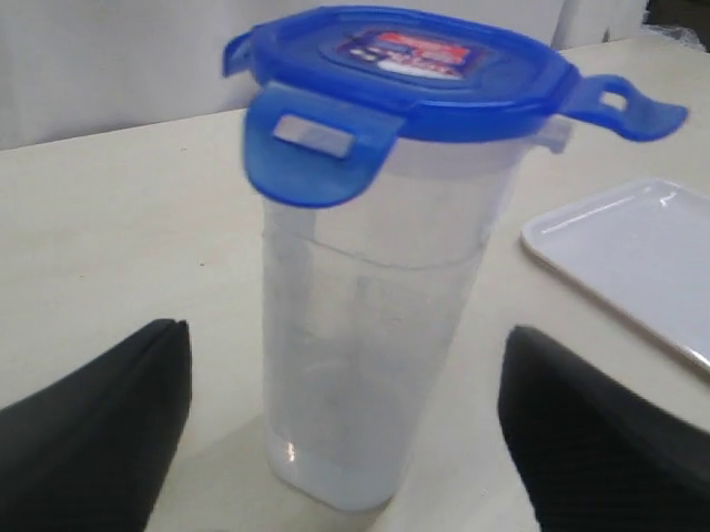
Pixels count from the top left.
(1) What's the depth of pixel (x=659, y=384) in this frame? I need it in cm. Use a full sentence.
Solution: Pixel (x=659, y=384) is at a depth of 28.8 centimeters.
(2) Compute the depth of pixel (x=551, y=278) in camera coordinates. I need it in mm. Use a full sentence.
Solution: Along the camera's viewing axis, pixel (x=551, y=278) is 355 millimeters out.
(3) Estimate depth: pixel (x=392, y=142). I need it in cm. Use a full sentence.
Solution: Pixel (x=392, y=142) appears at a camera distance of 11.0 centimeters.
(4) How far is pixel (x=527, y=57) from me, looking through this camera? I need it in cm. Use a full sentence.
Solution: The depth of pixel (x=527, y=57) is 15.3 centimeters.
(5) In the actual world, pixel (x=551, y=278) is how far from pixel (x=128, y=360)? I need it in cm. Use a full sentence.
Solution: The segment joining pixel (x=551, y=278) and pixel (x=128, y=360) has a length of 31.1 centimeters.
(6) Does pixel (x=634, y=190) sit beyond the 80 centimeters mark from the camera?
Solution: No
